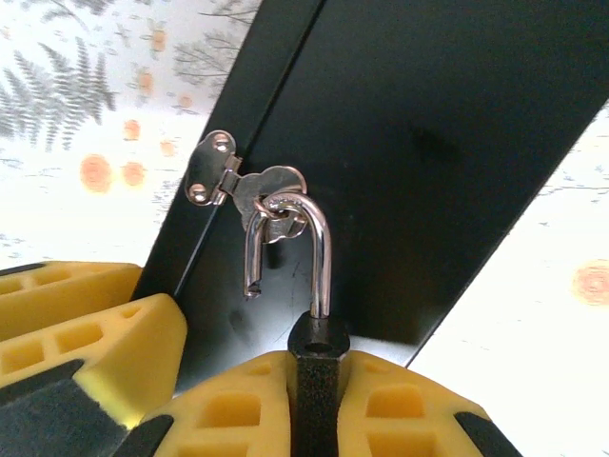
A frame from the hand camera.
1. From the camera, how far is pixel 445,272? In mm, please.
About 100 mm
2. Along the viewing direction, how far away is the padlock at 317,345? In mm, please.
About 76 mm
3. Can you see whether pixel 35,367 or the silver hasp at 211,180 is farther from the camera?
The silver hasp at 211,180
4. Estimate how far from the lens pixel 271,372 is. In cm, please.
About 7.9 cm
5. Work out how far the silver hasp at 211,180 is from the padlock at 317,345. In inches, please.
About 2.3 in
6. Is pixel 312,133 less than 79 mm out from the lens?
No
